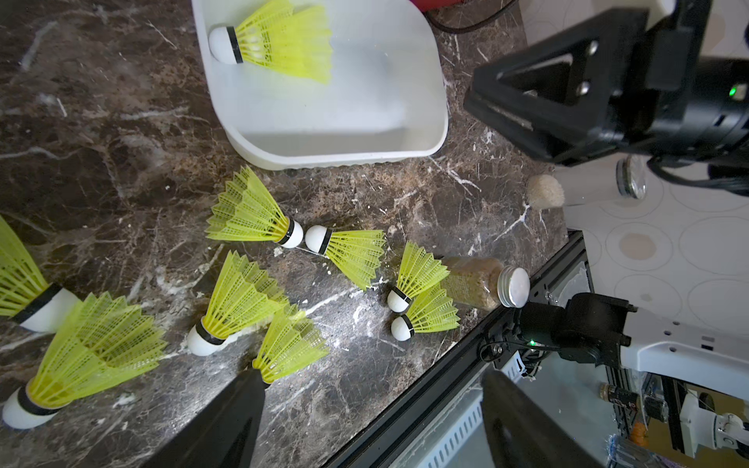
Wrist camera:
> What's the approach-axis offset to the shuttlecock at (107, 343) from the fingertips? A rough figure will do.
8 cm
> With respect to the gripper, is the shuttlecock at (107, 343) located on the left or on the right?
left
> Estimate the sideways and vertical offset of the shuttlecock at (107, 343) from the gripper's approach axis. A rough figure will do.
20 cm left, then 7 cm down
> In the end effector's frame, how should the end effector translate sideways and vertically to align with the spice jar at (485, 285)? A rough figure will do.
13 cm right, then 10 cm down
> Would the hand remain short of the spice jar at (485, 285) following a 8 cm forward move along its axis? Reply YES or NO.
YES
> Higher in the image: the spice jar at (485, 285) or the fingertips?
the spice jar at (485, 285)
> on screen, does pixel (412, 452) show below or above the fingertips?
below
